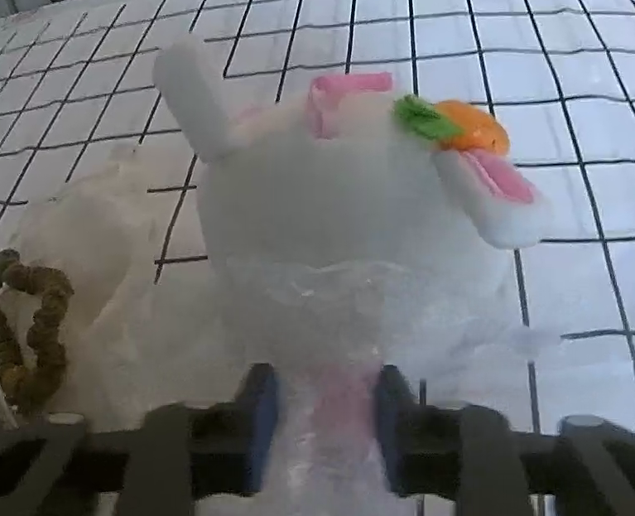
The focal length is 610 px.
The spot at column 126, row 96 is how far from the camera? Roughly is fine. 367 mm
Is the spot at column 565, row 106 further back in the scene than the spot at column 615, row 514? yes
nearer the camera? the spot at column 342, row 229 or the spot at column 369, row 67 the spot at column 342, row 229
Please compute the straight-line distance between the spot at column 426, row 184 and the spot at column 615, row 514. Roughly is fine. 115 mm
